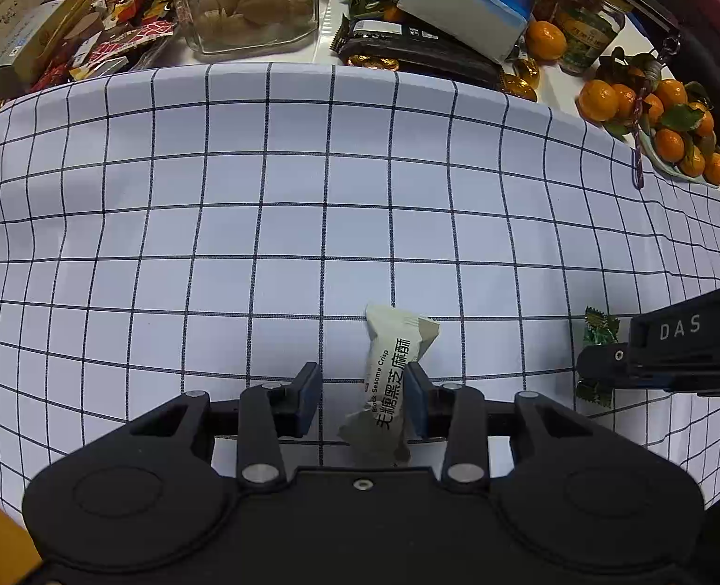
Question: Estimate the distance between the camera and point (329, 184). Give it in cm. No need to be exact.
Answer: 21 centimetres

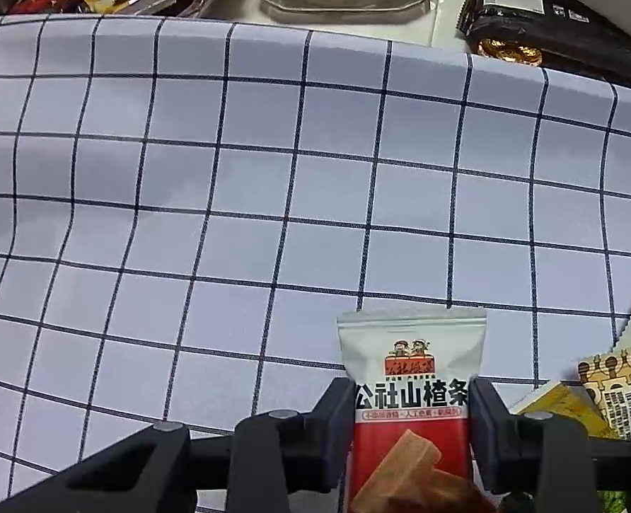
Question: Estimate the distance between the camera and point (447, 107). Give it in cm. No need to be exact.
Answer: 25 centimetres

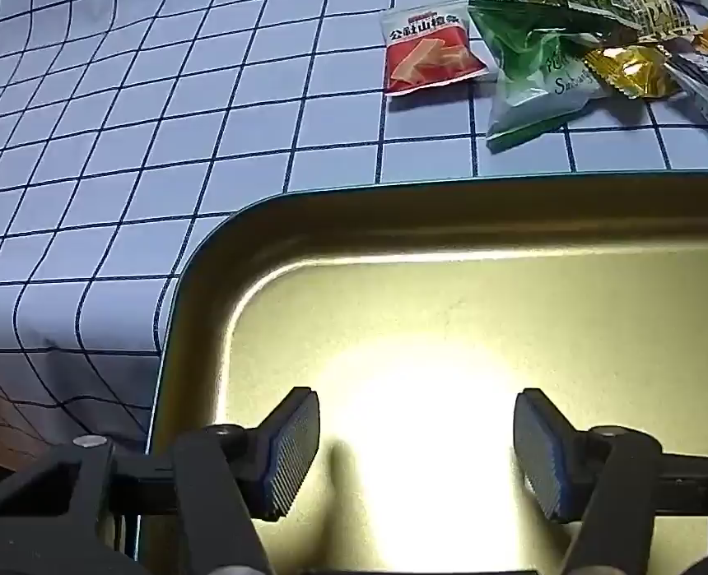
Question: Estimate the distance between the camera and point (426, 563). Give it in cm. No need to be exact.
Answer: 17 centimetres

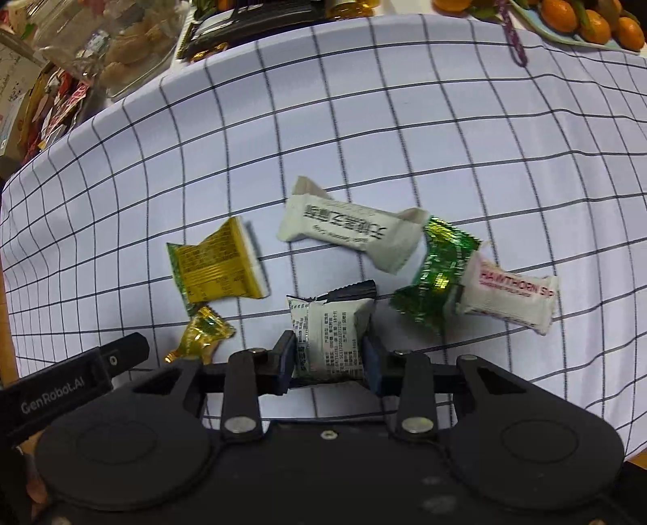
Question: Estimate the distance between the camera and point (553, 200). Give it in cm. No need to be exact.
Answer: 16 centimetres

